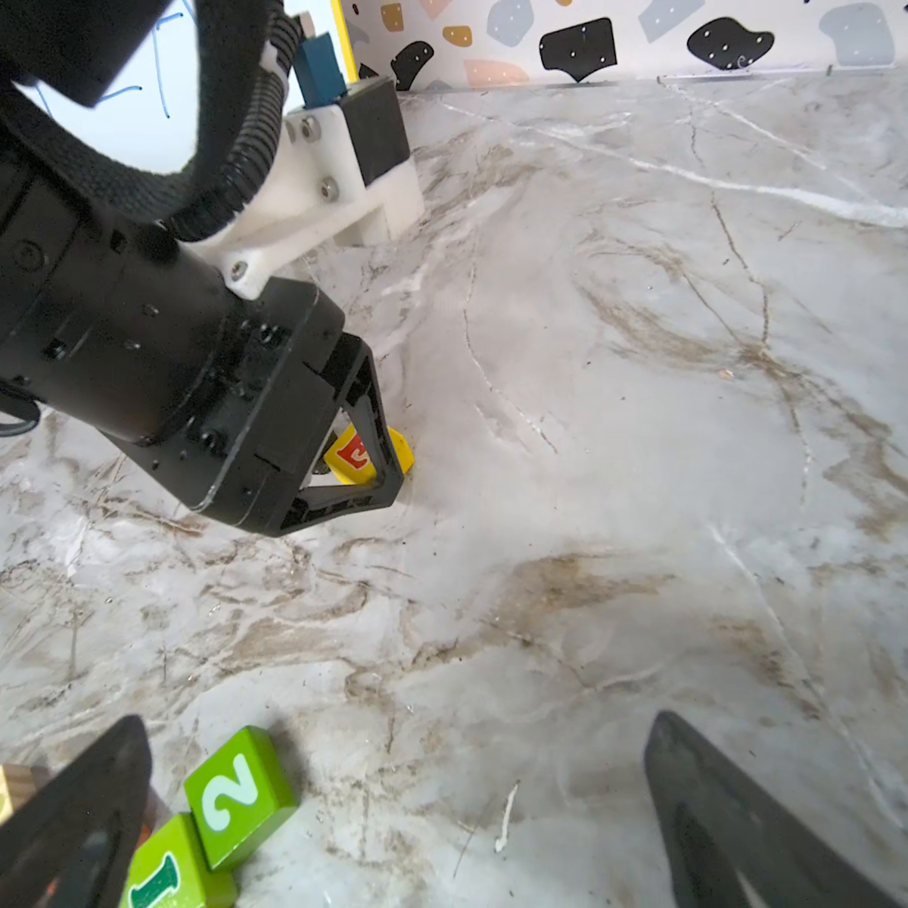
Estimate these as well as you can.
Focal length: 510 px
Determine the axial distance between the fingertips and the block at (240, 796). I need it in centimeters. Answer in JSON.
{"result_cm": 4.4}
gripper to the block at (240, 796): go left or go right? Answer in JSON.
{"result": "left"}
